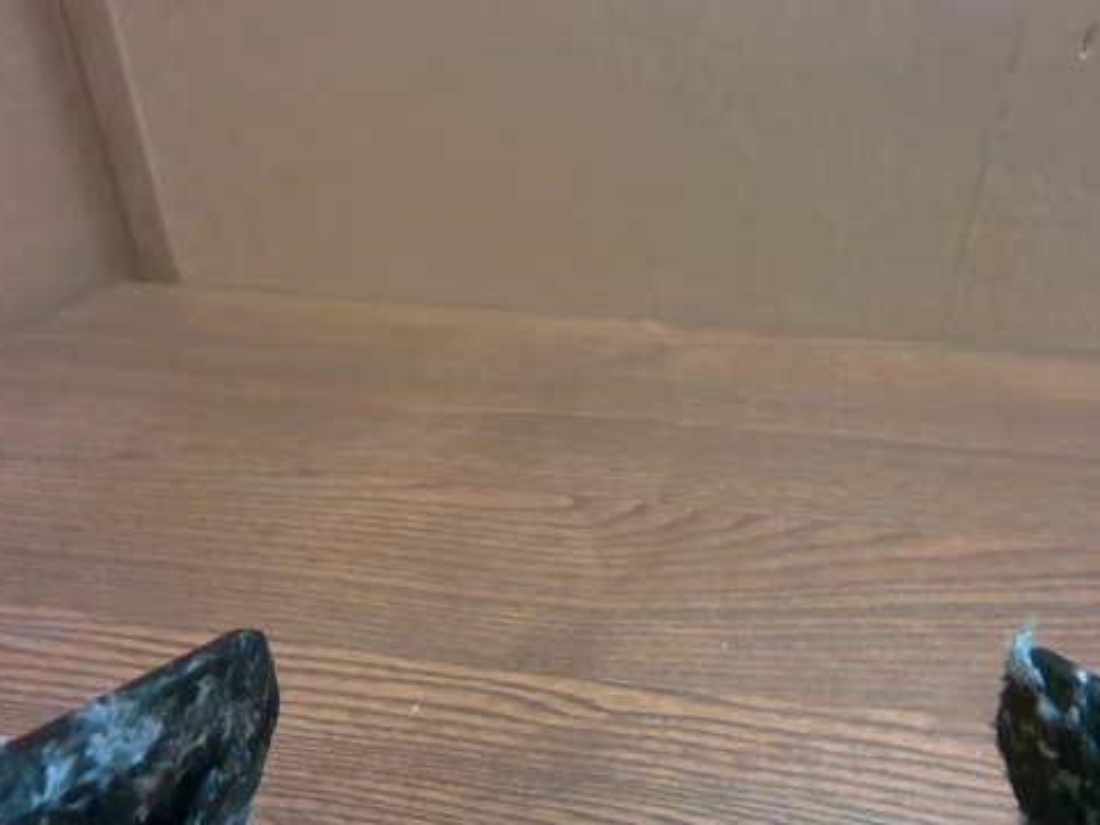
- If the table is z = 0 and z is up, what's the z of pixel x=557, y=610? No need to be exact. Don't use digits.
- Zero centimetres
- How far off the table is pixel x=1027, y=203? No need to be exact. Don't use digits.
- Eleven centimetres
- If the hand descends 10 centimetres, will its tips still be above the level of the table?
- Yes
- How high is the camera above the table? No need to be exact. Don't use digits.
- Twenty-five centimetres
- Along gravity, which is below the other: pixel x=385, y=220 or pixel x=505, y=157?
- Pixel x=385, y=220
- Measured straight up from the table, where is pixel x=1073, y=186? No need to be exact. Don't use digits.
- Thirteen centimetres
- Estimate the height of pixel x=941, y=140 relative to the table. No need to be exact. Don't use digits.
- Sixteen centimetres
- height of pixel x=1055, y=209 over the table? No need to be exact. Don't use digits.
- Eleven centimetres
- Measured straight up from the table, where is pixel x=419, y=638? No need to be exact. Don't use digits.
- Zero centimetres
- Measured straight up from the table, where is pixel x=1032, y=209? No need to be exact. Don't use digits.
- Eleven centimetres
